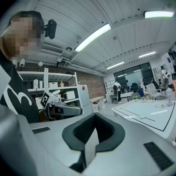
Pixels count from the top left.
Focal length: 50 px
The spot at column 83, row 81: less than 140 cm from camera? Nope
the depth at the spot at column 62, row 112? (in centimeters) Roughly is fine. 17 cm
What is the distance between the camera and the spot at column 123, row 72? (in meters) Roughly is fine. 4.15 m
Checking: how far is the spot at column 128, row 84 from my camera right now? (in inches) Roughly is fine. 154 in
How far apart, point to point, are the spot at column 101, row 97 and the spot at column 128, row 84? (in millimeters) 3025 mm
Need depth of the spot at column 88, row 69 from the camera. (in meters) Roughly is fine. 3.11 m
